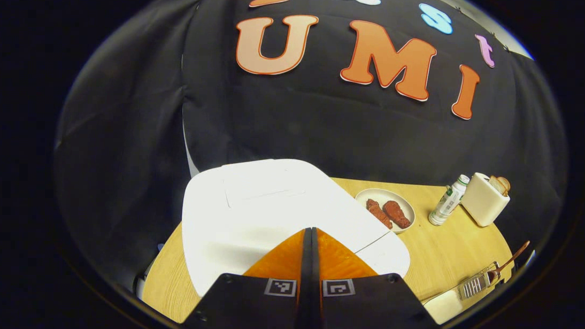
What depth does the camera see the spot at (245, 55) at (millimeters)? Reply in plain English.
From the lens, the spot at (245, 55) is about 532 mm away.

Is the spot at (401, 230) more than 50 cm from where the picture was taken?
No.

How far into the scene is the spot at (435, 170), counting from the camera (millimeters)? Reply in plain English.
Looking through the camera, the spot at (435, 170) is about 605 mm away.

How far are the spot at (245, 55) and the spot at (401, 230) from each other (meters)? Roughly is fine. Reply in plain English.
The distance separating the spot at (245, 55) and the spot at (401, 230) is roughly 0.85 m.

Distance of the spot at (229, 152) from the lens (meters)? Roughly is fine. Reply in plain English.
Along the camera's viewing axis, the spot at (229, 152) is 0.82 m out.

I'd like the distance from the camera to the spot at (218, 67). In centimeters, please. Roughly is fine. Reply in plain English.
From the lens, the spot at (218, 67) is about 59 cm away.

